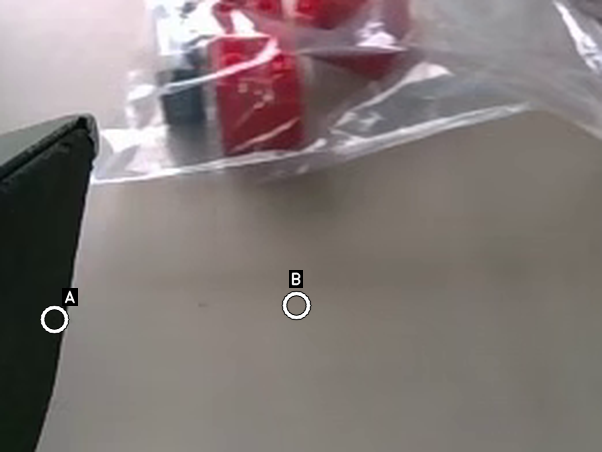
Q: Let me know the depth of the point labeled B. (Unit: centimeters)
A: 29.1
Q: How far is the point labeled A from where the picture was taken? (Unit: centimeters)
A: 9.2
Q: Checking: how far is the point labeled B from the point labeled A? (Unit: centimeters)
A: 20.1
